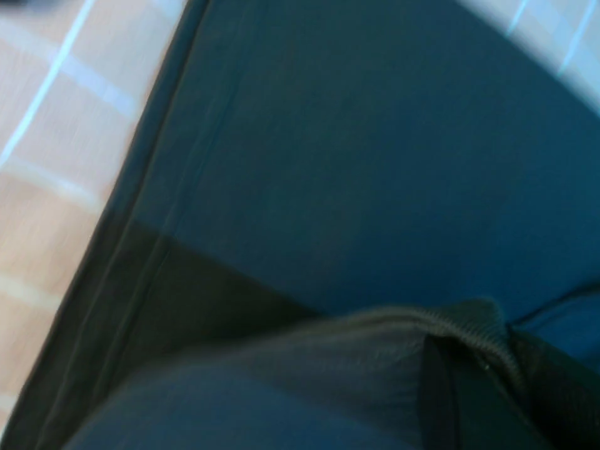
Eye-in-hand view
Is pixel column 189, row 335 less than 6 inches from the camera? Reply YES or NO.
NO
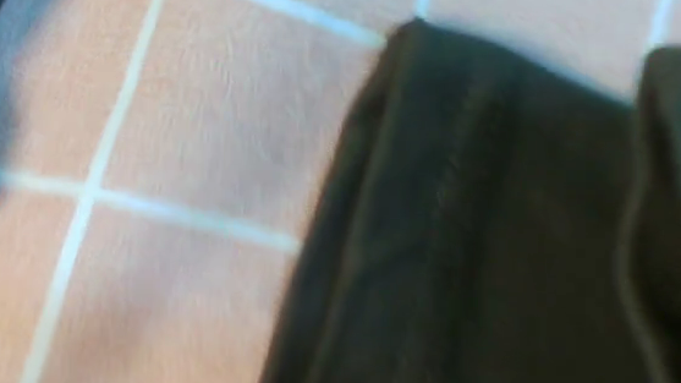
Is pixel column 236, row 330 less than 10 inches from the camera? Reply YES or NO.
YES
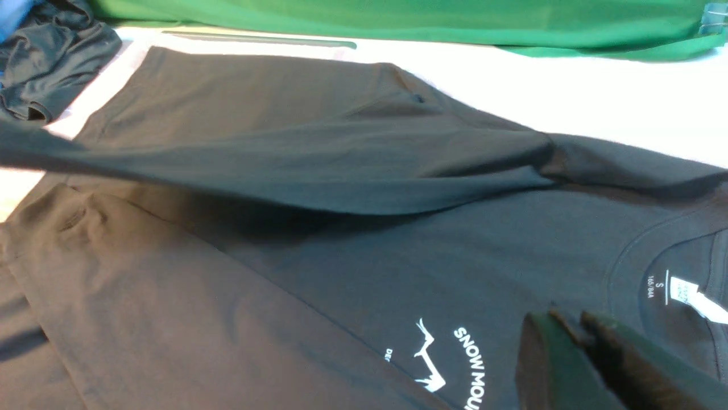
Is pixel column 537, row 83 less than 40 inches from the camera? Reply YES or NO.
YES
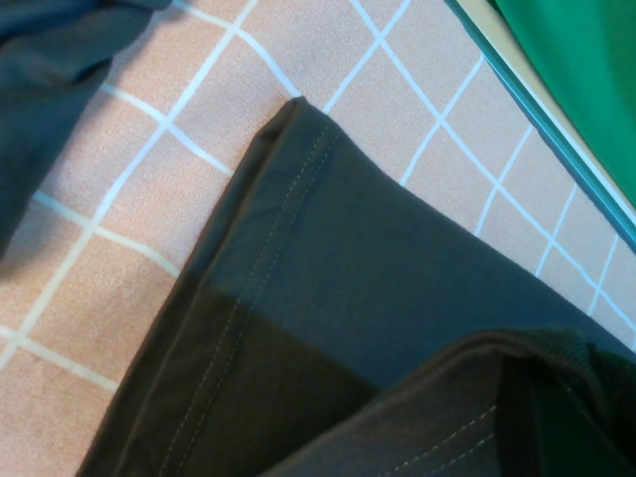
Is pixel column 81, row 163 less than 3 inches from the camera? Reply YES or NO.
NO
